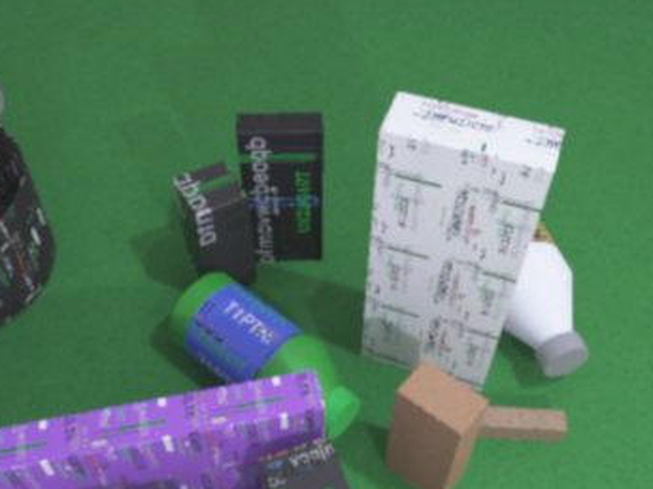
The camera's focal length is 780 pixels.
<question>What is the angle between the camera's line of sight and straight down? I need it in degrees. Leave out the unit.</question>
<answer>41</answer>
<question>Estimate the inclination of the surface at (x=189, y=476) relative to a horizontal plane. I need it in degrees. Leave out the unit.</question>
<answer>90</answer>
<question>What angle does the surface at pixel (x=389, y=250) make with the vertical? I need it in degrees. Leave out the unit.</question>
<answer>0</answer>
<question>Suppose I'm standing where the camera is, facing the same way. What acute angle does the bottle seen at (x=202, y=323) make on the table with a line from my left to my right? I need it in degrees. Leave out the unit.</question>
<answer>41</answer>
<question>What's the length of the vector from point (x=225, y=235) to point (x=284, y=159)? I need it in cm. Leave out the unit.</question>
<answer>6.1</answer>
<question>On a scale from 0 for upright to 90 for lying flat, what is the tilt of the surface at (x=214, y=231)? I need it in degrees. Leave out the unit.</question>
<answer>0</answer>
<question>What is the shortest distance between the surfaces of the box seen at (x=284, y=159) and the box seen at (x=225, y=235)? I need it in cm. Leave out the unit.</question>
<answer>0.5</answer>
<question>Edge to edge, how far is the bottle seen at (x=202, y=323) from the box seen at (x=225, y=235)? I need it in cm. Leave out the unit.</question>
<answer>1.0</answer>
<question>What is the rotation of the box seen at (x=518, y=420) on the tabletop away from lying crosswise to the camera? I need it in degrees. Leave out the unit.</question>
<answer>3</answer>
